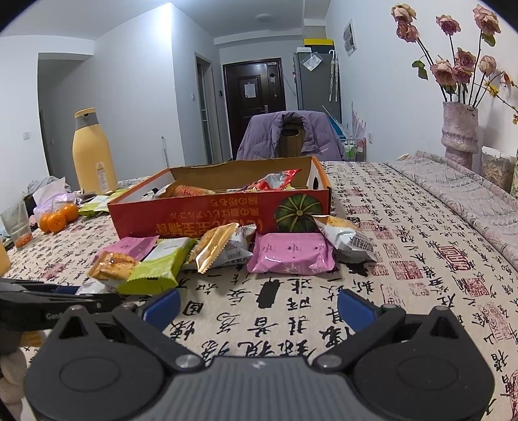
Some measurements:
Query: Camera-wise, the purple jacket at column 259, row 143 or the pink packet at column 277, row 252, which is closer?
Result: pink packet
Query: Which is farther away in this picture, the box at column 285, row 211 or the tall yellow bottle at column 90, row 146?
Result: tall yellow bottle
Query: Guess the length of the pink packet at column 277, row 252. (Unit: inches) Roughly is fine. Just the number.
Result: 3
